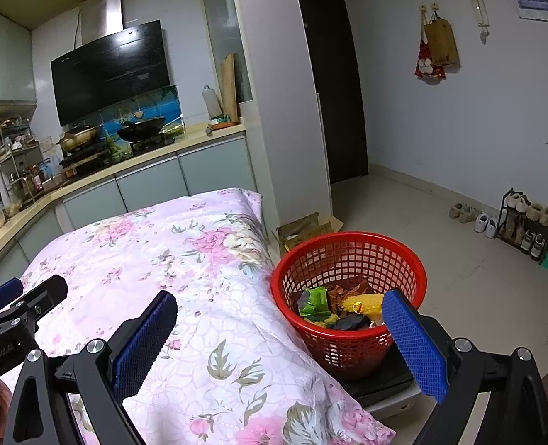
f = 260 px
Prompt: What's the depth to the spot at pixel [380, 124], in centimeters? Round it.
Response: 214 cm from the camera.

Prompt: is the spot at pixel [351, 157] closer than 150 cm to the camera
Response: no

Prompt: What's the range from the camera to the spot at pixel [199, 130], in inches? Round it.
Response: Somewhere near 63 in.

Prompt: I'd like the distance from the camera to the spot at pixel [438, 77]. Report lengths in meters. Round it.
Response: It's roughly 1.32 m from the lens.

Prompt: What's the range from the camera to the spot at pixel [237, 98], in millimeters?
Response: Close to 1307 mm.

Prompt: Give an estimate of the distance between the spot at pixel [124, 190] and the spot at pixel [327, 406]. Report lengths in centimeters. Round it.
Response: I get 135 cm.

